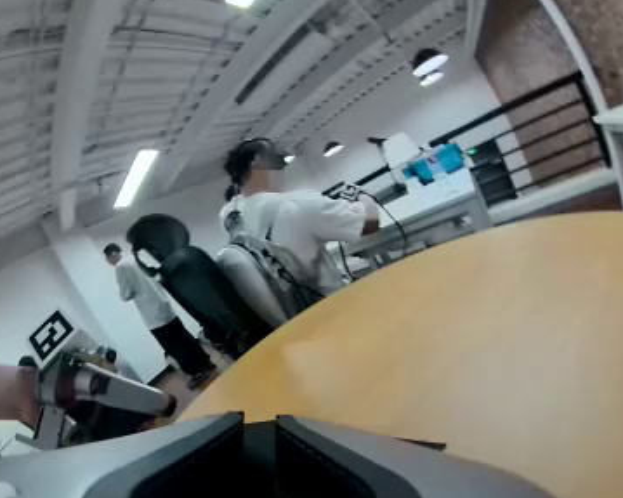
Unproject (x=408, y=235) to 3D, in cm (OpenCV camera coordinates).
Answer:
(38.6, -6.0, 104.7)

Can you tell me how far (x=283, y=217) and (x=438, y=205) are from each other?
0.570 metres

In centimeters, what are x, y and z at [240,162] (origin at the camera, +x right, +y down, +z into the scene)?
(-26.5, -34.1, 98.3)

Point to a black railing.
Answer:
(544, 132)

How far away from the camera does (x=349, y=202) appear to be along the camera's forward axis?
909 mm

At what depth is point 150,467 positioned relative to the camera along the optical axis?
0.149 ft

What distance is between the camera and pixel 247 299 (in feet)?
2.476

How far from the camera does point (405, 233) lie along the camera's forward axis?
1.043 metres

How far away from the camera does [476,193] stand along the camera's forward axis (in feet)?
2.966

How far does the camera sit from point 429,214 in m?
0.984

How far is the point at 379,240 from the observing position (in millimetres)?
1080

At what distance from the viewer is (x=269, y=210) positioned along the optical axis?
2.941 feet
